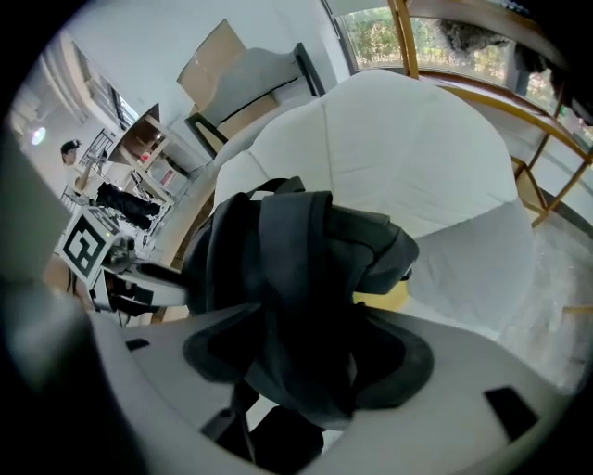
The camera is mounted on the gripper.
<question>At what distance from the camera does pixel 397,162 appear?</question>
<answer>9.1 inches</answer>
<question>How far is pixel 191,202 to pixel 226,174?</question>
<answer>36.8 inches</answer>
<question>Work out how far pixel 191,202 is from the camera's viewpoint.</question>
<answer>39.9 inches</answer>
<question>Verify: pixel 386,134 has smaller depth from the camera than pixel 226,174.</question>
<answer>yes</answer>
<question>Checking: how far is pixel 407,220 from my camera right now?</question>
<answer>10.1 inches</answer>
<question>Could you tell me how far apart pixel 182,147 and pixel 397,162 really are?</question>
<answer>61.5 inches</answer>
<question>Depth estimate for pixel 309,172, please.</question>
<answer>14.0 inches</answer>
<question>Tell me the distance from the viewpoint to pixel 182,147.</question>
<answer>35.7 inches</answer>
